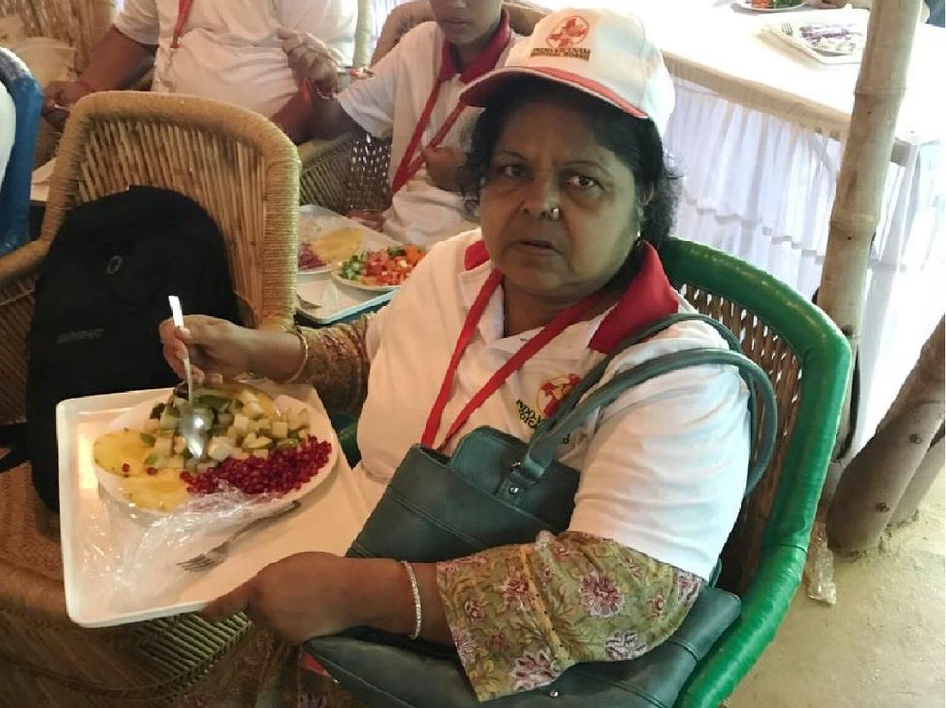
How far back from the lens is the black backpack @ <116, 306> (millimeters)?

Around 1831 millimeters

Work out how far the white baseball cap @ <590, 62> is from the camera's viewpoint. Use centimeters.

Around 128.6 centimeters

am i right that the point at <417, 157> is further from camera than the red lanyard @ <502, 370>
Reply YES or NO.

YES

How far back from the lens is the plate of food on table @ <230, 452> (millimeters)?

Around 1442 millimeters

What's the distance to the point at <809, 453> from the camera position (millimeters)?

Around 1367 millimeters

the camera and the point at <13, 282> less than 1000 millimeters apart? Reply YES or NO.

NO

